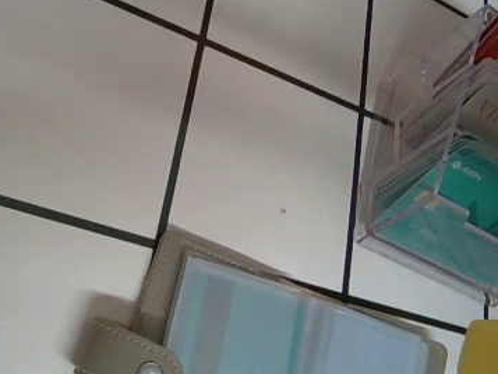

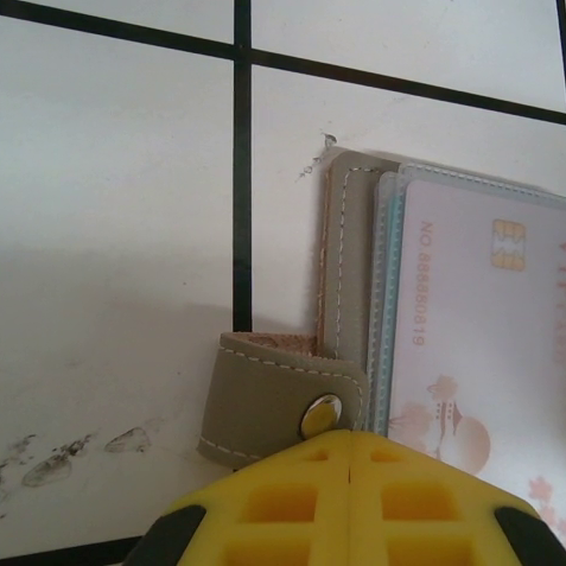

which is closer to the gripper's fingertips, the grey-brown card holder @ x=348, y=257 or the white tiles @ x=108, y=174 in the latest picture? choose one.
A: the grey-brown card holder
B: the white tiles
A
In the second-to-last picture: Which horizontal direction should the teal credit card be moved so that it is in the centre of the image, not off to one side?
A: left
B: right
A
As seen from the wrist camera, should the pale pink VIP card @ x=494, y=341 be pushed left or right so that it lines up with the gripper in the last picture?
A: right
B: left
B
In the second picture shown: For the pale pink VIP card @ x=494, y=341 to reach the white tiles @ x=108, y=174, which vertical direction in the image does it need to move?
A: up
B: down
A
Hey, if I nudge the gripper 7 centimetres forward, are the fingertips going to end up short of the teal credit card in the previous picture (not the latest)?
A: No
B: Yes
B
